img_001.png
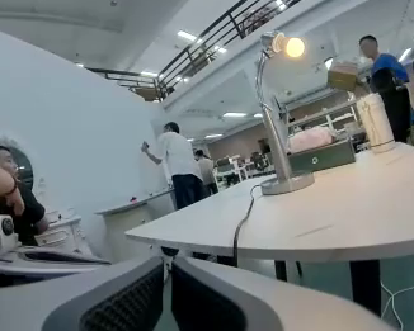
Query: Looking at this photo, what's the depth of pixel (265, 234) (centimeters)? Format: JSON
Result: {"value_cm": 27}
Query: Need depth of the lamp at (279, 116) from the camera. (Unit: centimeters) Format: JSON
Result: {"value_cm": 297}
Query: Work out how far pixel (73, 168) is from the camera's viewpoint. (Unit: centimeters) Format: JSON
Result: {"value_cm": 156}
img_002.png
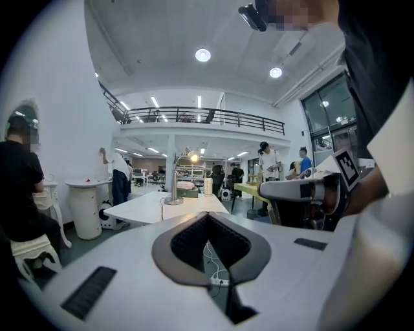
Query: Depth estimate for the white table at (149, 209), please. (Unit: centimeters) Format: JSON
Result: {"value_cm": 51}
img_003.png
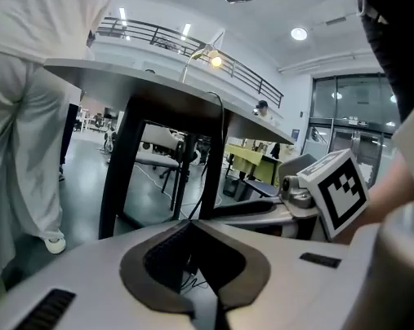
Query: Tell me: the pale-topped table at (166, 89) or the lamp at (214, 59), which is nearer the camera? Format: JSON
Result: {"value": "pale-topped table"}
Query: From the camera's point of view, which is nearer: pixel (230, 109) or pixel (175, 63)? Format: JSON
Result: {"value": "pixel (230, 109)"}
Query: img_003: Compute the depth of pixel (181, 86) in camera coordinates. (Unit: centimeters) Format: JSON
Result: {"value_cm": 19}
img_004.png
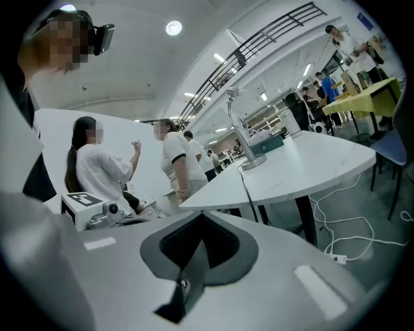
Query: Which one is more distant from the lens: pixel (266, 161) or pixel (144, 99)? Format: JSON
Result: {"value": "pixel (144, 99)"}
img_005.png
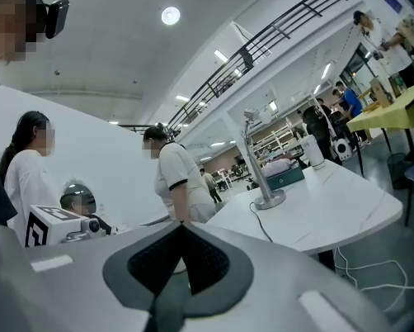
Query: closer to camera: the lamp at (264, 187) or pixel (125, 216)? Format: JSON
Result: {"value": "lamp at (264, 187)"}
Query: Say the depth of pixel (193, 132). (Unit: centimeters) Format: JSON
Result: {"value_cm": 395}
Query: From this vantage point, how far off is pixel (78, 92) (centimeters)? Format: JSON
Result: {"value_cm": 265}
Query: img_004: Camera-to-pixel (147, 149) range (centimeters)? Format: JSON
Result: {"value_cm": 185}
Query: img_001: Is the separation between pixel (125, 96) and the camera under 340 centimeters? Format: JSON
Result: {"value": true}
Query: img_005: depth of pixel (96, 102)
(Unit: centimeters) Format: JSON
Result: {"value_cm": 354}
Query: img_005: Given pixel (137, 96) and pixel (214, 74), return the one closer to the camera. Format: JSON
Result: {"value": "pixel (214, 74)"}
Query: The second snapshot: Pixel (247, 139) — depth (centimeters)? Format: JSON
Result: {"value_cm": 359}
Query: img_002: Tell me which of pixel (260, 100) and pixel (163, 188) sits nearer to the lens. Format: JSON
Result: {"value": "pixel (163, 188)"}
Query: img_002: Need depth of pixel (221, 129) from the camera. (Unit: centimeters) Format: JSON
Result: {"value_cm": 345}
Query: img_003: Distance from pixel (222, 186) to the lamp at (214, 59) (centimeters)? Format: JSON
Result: {"value_cm": 191}
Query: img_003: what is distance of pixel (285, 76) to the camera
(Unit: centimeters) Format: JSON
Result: {"value_cm": 429}
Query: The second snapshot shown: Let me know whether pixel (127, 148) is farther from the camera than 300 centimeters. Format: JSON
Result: {"value": true}
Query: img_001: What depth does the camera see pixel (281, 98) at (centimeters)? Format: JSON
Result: {"value_cm": 303}
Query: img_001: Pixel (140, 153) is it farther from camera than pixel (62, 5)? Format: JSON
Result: {"value": false}
